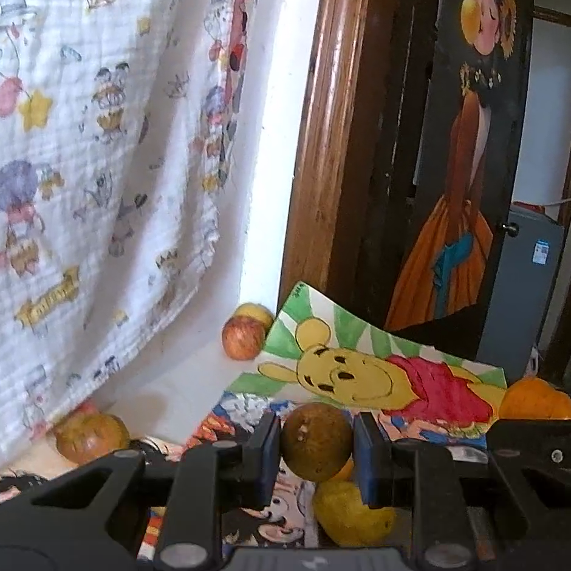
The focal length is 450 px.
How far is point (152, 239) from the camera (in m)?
0.449
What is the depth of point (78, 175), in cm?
30.8
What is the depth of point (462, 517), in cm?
6.9
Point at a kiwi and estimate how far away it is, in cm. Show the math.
Position in the image: (317, 435)
Edge pixels: (307, 480), (326, 404)
Size in pixels = √((326 − 307)² + (480 − 404)²) = 78 px
True size ≈ 2.5 cm
Depth = focal length × true size ÷ size in pixels = 450 × 2.5 ÷ 78 = 14.4 cm
